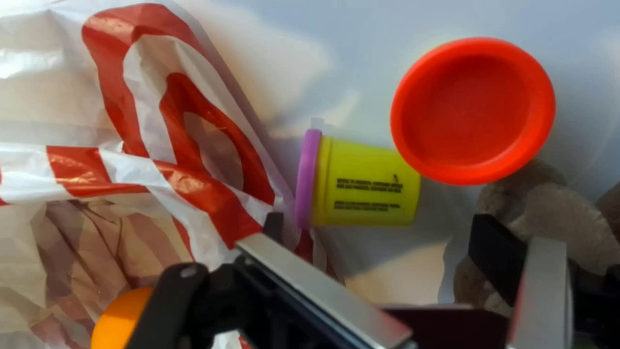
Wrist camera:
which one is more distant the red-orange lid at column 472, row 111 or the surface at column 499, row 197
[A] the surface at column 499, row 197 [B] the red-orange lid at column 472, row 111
A
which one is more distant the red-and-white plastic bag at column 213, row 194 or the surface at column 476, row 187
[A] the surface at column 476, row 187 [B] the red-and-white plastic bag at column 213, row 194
A
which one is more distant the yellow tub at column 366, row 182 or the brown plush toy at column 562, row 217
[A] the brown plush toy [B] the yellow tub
B
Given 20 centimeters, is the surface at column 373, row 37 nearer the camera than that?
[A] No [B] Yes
B
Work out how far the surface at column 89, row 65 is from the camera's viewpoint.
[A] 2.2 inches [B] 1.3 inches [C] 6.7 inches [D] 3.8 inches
C
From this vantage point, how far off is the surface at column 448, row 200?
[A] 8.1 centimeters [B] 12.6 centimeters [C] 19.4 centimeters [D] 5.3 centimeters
C
